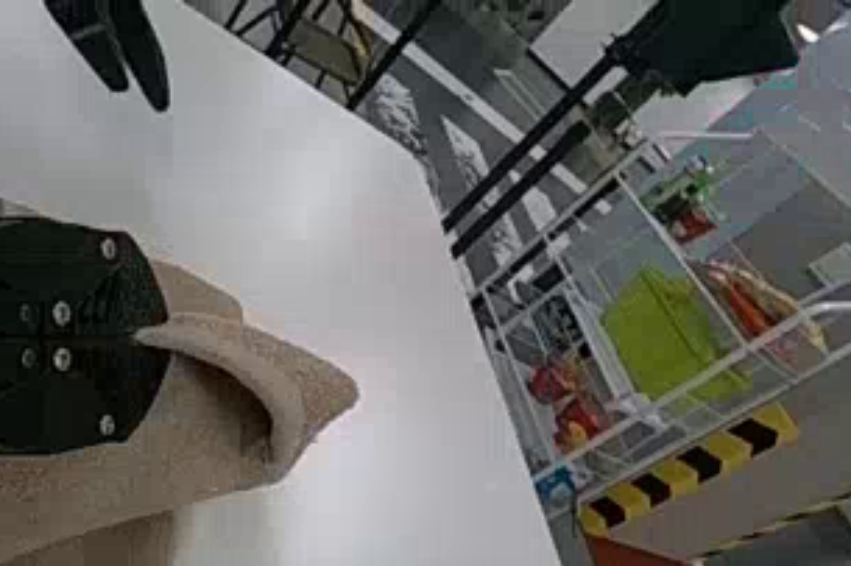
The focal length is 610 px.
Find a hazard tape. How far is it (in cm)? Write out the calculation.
Location: (729, 447)
Opposite edges: (585, 524), (788, 418)
Apparent size = sqrt((788 - 585)^2 + (524 - 418)^2) = 229 px
True size ≈ 79.2 cm
Distance = focal length * true size / apparent size = 610 * 79.2 / 229 = 211.0 cm
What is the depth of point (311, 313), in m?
0.56
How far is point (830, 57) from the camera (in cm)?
220.3
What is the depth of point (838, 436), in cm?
195.7
